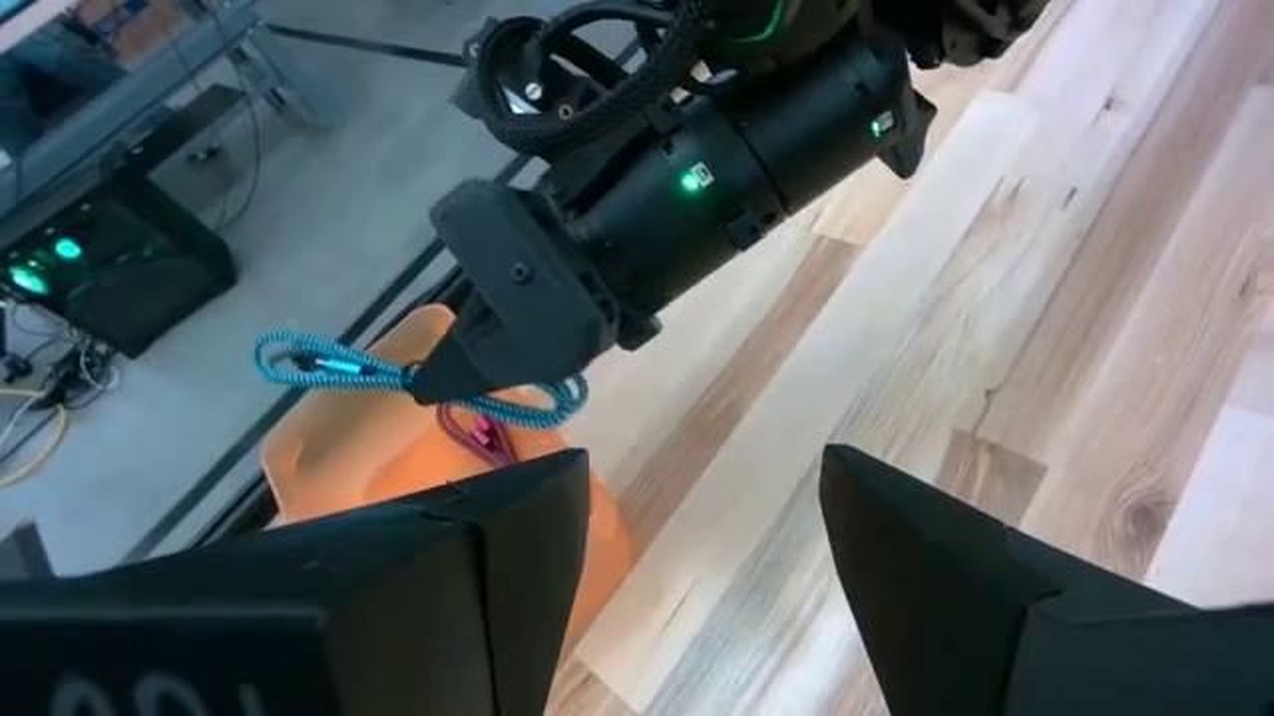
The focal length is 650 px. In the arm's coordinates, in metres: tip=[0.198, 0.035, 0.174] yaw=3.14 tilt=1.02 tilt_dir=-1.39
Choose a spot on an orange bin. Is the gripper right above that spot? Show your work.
Orange bin: at (361, 450)
Going straight down, the gripper lands at: (812, 690)
Offset right in the picture ≈ -0.254 m
Offset up in the picture ≈ 0.149 m
Picture right, in the arm's axes = (cos(yaw), sin(yaw)) = (cos(3.14), sin(3.14)) = (-1.000, 0.002)
Picture up, in the arm's axes = (-sin(yaw), cos(yaw)) = (-0.002, -1.000)
Move = offset right × picture right + offset up × picture up = -0.254 × (-1.000, 0.002) + 0.149 × (-0.002, -1.000) = (0.254, -0.150) m
New position = tip + move = (0.198, 0.035) + (0.254, -0.150) = (0.452, -0.115) m
Length of the move = √(0.254² + (-0.150)²) = 0.295 m
Lined up (within 0.02 m)? 0.295 ≥ 0.02, so no
